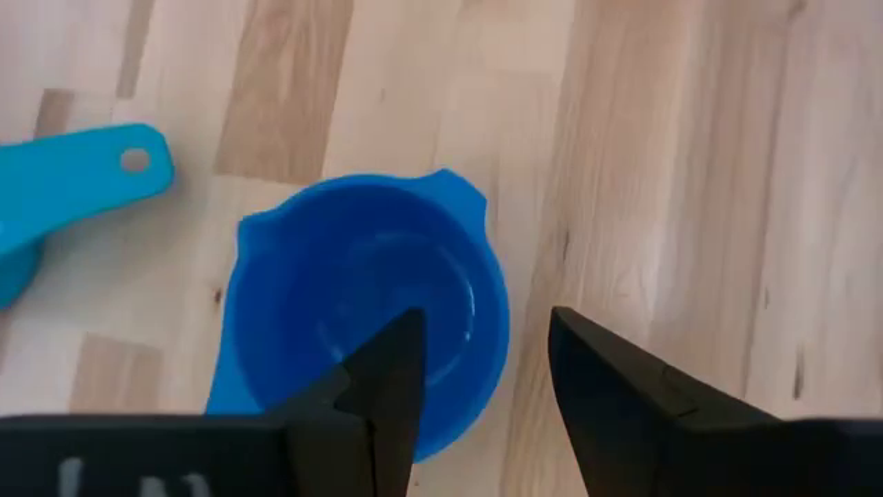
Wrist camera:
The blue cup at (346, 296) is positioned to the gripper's left.
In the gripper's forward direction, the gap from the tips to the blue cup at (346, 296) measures 2.0 inches.
